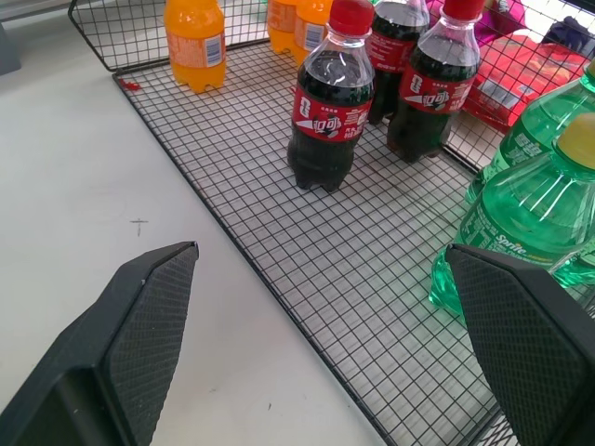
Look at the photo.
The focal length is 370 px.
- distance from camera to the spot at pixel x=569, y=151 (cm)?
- 18.6 cm
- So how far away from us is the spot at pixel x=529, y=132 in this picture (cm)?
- 28.0 cm
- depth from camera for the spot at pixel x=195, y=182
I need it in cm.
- 34.0 cm
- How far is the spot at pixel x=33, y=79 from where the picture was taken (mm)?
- 405 mm
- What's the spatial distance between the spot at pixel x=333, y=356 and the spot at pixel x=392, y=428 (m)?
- 0.057 m
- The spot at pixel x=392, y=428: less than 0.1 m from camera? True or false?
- False
